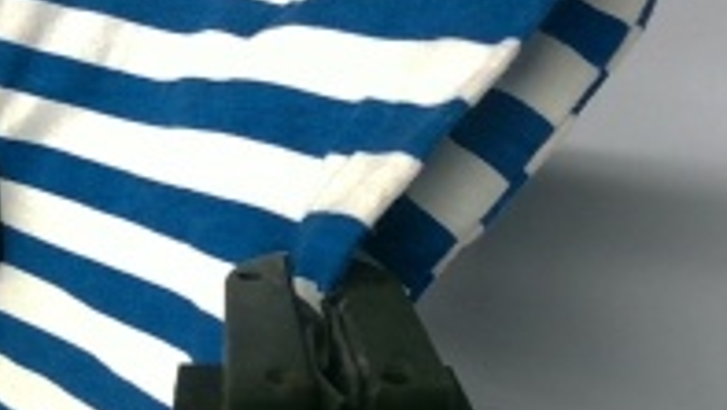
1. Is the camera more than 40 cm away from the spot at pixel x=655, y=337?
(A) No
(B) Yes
(A)
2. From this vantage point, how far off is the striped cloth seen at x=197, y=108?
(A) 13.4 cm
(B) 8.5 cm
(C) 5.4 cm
(A)
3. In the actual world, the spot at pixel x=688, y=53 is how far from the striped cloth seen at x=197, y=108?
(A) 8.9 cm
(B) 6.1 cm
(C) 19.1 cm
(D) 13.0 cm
(D)
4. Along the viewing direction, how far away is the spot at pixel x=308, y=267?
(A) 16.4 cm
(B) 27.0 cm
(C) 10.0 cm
(C)
